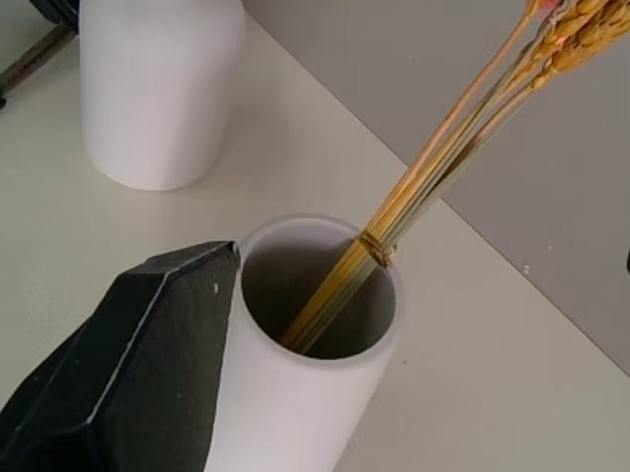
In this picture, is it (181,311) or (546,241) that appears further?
(546,241)

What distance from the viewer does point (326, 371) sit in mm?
188

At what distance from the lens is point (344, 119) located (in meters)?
0.461

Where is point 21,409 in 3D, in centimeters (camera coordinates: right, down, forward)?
(-2.7, 1.6, 6.4)

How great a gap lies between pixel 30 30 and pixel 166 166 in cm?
15.5

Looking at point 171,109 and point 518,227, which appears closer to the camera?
point 171,109

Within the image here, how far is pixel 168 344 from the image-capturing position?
7.5 centimetres

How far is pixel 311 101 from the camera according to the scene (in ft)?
1.515

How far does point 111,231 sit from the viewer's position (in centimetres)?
35.7

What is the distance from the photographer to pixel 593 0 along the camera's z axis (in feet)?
0.513

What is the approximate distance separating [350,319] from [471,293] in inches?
7.75

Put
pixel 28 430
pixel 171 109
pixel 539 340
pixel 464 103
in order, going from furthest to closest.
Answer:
pixel 539 340, pixel 171 109, pixel 464 103, pixel 28 430

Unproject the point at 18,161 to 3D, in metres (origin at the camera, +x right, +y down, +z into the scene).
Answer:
(-0.160, -0.041, 0.365)

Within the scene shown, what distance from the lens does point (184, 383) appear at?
0.081m

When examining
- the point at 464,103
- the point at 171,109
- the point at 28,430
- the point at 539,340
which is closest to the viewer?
the point at 28,430

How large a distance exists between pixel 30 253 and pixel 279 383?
0.195m

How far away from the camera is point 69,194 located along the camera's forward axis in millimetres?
362

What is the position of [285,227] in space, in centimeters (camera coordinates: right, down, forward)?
(-0.9, -0.3, 21.4)

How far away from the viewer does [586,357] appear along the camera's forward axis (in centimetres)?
40.2

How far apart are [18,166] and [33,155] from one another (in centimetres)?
1.1

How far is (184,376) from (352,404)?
0.138m

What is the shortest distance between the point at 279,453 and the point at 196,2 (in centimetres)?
19.3

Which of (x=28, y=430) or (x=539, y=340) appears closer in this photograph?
(x=28, y=430)
